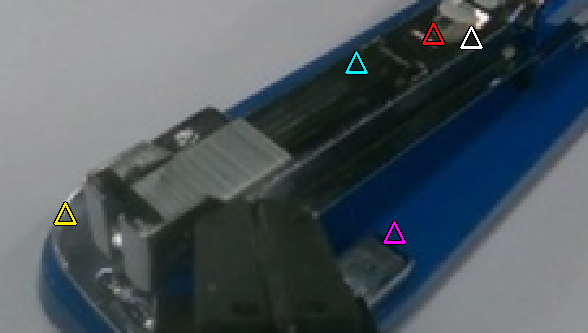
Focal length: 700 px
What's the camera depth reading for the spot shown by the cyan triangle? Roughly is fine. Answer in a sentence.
It's 0.13 metres away.
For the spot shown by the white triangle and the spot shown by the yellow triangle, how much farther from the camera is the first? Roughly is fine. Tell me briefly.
by 0.02 metres
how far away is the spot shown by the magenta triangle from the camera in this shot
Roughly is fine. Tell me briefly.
Roughly 0.13 metres.
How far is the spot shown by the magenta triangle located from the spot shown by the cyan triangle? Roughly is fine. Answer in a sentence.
They're about 0.03 metres apart.
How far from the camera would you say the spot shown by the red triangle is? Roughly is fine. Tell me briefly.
About 0.14 metres from the camera.
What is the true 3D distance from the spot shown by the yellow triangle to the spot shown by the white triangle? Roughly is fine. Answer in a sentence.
That's roughly 0.09 metres.
